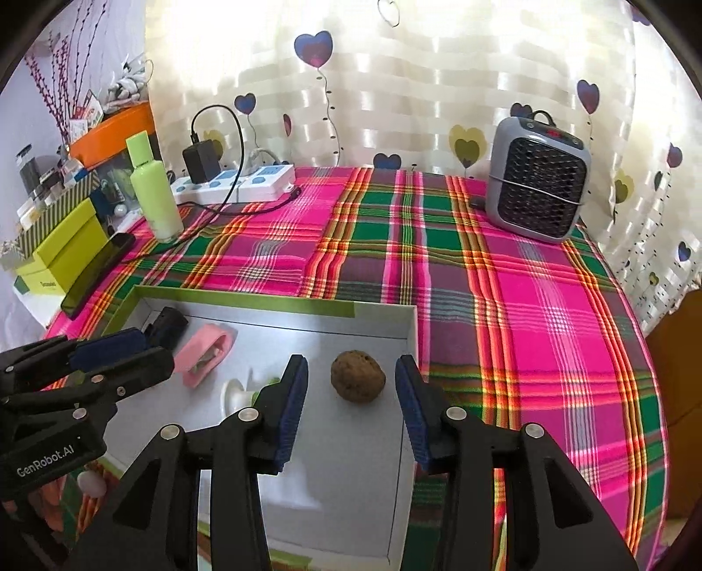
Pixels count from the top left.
Prompt: For this image, determine the depth of the walnut located at (358, 381).
Response: About 13.9 centimeters

Prompt: How distant is the surface at (336, 390) from the walnut located at (358, 381)?
Response: About 1.8 centimeters

Prompt: Tell me how far into the scene the surface at (265, 507) sits, measured from the camera.
Response: About 11.1 centimeters

Prompt: Next: the surface at (534, 192) or the surface at (436, 140), which is closer to the camera?
Response: The surface at (534, 192)

